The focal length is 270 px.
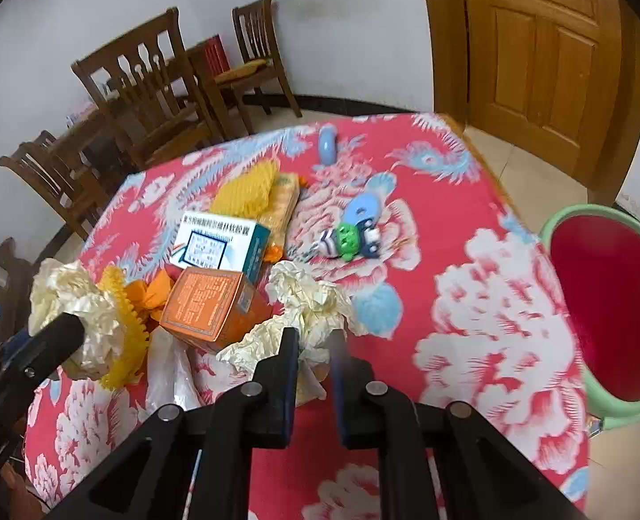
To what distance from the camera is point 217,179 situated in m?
0.31

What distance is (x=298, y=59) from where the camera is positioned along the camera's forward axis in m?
1.40

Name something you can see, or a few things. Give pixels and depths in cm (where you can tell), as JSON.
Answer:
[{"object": "orange box", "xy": [208, 306], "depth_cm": 14.2}, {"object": "clear plastic bag", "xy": [169, 372]}]

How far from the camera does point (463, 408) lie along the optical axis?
65mm

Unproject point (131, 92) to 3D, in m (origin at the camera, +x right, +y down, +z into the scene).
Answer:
(-0.659, -0.601, 0.653)

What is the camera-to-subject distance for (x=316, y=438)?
0.13m

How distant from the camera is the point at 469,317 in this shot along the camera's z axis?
15.1 centimetres

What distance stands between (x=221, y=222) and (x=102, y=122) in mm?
1069

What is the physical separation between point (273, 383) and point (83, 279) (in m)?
0.12

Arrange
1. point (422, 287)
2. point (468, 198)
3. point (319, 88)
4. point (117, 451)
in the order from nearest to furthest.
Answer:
point (117, 451) → point (422, 287) → point (468, 198) → point (319, 88)

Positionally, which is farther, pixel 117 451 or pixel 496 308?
pixel 496 308

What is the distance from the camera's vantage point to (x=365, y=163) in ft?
0.89

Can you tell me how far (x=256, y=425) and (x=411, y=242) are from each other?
168 millimetres

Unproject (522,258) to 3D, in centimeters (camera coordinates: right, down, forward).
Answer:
(15.3, -0.3, 16.5)

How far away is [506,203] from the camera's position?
19.7 centimetres

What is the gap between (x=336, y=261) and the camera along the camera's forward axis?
20.0 centimetres

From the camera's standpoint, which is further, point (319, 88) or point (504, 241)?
point (319, 88)

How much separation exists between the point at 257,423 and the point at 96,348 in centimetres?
9.4
